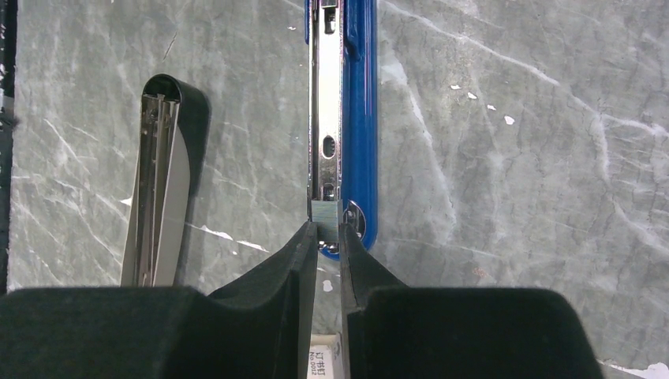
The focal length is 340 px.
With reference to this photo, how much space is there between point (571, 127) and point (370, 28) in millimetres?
104

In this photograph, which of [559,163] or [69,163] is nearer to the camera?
[559,163]

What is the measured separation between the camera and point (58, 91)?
23.2cm

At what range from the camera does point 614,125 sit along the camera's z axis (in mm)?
149

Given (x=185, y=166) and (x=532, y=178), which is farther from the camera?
(x=185, y=166)

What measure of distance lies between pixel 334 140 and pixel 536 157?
94mm

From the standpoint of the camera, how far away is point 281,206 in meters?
0.20

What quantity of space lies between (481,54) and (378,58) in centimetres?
4.9

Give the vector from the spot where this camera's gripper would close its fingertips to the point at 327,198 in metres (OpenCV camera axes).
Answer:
(0.000, -0.014, 0.003)

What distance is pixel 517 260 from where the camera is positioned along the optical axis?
0.17 m

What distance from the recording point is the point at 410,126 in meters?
0.17

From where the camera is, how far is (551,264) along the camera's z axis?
16.3 cm

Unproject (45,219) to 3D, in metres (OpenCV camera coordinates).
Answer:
(-0.219, 0.024, 0.251)

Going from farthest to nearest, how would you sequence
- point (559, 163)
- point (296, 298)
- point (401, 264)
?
1. point (401, 264)
2. point (559, 163)
3. point (296, 298)

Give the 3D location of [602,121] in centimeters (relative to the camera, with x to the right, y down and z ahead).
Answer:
(11.6, -2.9, 15.0)

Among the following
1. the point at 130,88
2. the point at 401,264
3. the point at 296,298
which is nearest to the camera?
the point at 296,298

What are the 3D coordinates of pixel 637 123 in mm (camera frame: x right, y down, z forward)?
(128, -28, 146)

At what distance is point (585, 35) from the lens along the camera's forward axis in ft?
0.48

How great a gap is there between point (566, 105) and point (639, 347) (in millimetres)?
117

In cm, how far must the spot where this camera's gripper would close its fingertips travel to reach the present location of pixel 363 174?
3.7

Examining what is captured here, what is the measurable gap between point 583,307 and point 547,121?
0.294 ft

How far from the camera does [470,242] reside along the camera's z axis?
0.17 m

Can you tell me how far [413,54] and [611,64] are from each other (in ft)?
0.28

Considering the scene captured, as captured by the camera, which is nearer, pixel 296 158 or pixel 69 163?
pixel 296 158

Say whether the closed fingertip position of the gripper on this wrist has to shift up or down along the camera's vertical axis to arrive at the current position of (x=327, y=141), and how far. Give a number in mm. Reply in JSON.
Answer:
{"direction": "up", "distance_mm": 39}

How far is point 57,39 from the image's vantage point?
22.7cm

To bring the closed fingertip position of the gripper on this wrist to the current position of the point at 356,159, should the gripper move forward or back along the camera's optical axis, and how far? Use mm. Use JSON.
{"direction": "forward", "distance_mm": 19}
